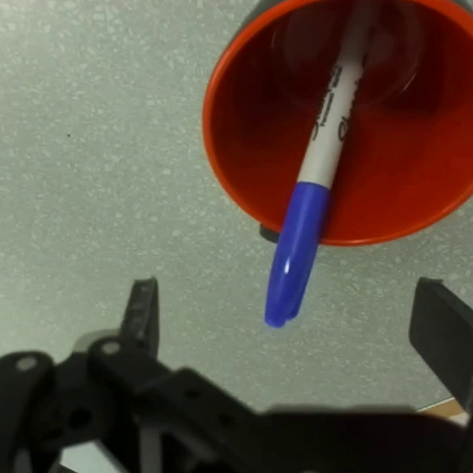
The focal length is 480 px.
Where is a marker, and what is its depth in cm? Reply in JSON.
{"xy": [297, 245], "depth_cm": 15.8}
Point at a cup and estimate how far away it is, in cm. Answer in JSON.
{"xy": [431, 113], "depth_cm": 17.5}
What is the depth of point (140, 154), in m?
0.280
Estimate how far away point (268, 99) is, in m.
0.199
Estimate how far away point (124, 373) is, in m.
0.106
